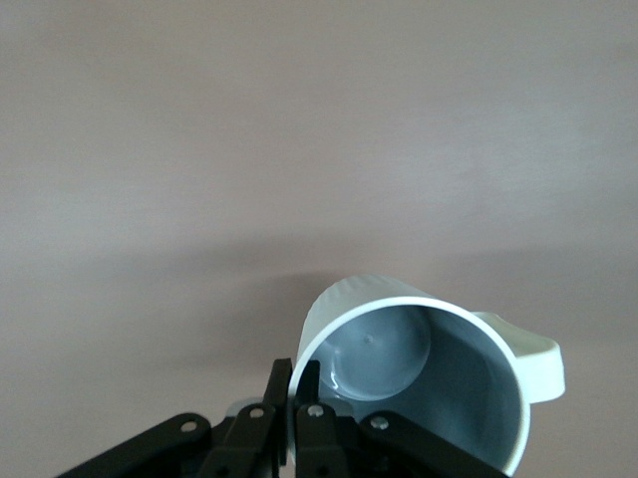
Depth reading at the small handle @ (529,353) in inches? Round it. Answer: 6 inches
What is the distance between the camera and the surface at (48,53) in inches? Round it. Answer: 14 inches
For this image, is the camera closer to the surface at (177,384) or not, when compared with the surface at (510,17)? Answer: No
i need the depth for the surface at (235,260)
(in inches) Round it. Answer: 14 inches
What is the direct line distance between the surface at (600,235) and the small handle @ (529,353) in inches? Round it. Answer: 9 inches
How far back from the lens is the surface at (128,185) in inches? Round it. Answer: 14 inches
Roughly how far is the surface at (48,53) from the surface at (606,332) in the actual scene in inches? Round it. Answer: 21 inches
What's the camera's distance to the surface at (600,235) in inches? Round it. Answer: 12 inches
